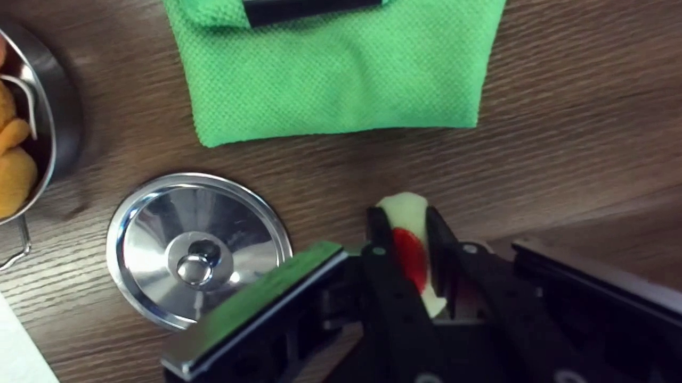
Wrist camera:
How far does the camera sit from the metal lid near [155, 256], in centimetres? 20.6 centimetres
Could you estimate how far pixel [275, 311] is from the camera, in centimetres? 9.6 centimetres
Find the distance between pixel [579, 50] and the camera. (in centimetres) 17.2 centimetres
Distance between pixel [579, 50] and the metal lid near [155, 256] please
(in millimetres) 227 millimetres
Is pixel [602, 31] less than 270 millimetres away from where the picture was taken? Yep
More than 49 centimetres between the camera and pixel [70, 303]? Nope
